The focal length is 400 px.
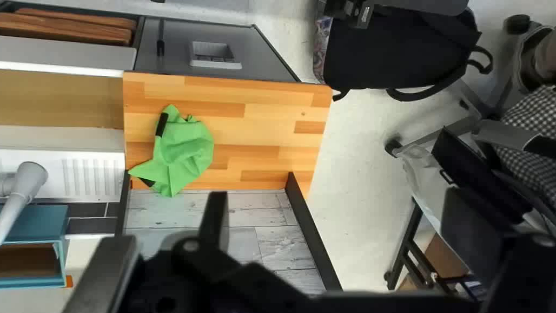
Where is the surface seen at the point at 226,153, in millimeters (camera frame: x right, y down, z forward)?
(-102, -6, 789)

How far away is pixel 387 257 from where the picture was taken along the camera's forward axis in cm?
188.9

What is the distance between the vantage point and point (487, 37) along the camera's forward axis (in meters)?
1.38

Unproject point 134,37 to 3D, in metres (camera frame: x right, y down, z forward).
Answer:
(-0.327, -0.273, 0.904)

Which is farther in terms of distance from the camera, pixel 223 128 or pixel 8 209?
pixel 223 128

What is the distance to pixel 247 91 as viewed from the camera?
736 mm

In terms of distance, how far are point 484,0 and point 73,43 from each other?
1.24 metres

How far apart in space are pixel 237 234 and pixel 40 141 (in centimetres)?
42.7

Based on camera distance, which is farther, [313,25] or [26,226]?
[313,25]

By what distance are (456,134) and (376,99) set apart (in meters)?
0.32

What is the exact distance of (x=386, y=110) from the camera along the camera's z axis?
1.47 metres

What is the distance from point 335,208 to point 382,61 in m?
0.69

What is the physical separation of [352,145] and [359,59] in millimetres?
425

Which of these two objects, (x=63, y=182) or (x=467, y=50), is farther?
(x=467, y=50)

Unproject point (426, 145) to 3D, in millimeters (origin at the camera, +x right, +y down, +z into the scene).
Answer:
(551, -41, 1486)

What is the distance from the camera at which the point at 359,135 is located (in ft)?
4.92

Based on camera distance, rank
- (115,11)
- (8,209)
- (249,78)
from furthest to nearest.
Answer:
(115,11) > (249,78) > (8,209)

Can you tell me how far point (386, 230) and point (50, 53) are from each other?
1.50m

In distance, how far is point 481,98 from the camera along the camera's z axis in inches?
57.79

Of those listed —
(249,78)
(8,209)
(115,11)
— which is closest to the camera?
(8,209)

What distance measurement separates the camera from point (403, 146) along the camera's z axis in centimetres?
153.5

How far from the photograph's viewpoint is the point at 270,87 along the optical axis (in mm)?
743

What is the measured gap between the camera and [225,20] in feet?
3.93
